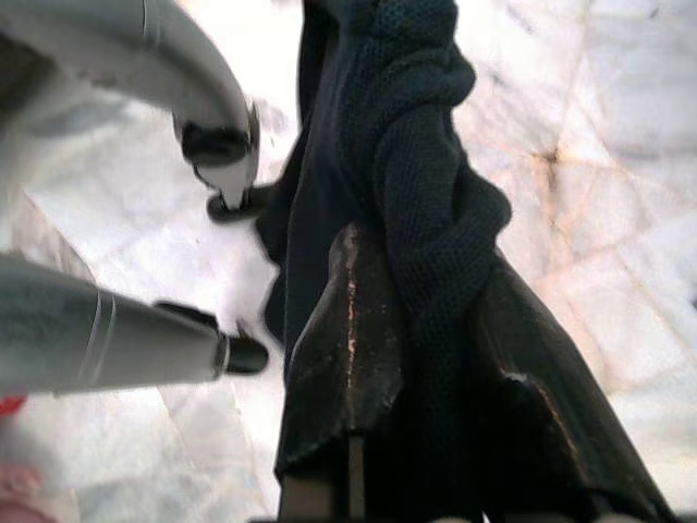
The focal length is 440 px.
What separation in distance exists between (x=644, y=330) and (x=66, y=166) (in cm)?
115.7

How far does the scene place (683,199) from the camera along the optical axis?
840mm

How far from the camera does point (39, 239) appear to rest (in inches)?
33.75

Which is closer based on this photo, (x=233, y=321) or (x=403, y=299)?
(x=403, y=299)

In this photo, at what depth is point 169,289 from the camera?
82.6 centimetres

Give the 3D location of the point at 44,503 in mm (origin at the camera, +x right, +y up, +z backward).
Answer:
(-536, -440, -768)

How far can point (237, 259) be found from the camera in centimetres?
83.5

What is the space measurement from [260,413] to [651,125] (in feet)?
3.076

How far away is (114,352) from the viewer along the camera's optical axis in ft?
0.999

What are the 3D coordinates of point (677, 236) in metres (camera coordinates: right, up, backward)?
(0.622, 0.032, -0.824)

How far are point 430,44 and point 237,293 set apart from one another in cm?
78.3

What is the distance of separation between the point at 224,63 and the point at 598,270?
0.733 m

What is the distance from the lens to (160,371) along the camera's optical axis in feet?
1.298

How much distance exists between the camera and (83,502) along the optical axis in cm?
76.2

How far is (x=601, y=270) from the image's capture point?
0.810 metres

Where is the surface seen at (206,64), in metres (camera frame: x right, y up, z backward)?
(-0.125, 0.165, -0.382)

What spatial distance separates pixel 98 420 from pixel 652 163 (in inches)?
45.62

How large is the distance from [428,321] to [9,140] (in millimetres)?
1127

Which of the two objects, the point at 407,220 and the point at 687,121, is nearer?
the point at 407,220

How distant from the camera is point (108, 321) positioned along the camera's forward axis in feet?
0.982

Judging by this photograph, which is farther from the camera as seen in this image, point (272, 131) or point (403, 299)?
point (272, 131)
